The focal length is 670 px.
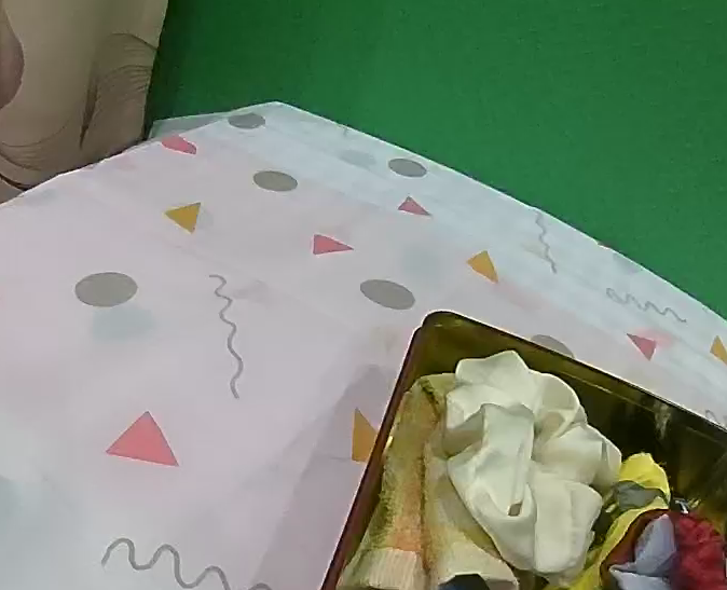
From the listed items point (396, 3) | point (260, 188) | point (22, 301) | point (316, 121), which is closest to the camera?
point (22, 301)

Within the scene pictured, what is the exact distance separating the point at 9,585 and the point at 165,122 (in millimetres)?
578

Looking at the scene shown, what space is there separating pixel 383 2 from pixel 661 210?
11.21 inches

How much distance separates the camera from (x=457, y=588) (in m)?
0.104

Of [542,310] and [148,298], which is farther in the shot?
[542,310]

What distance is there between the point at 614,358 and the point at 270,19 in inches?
16.95

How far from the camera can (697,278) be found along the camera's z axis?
0.498m

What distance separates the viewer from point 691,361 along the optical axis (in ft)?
1.376

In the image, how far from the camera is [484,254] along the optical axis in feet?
1.488

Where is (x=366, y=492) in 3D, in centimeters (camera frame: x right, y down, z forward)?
(0.2, 6.0, 20.0)

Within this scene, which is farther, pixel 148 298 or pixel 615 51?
pixel 615 51

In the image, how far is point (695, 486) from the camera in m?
0.293

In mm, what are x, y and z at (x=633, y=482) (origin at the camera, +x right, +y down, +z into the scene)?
(110, 68, 241)

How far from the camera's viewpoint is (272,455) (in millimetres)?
258

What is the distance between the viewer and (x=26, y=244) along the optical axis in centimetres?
33.8

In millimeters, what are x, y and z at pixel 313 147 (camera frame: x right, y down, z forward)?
(-37, -120, 533)

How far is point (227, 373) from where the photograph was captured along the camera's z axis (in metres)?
0.290

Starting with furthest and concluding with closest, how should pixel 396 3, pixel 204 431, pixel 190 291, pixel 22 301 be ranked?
pixel 396 3 → pixel 190 291 → pixel 22 301 → pixel 204 431

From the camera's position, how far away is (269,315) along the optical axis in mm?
333

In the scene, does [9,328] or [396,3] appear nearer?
[9,328]

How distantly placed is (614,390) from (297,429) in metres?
0.145

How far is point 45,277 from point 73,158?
0.236 m

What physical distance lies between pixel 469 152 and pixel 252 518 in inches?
16.06
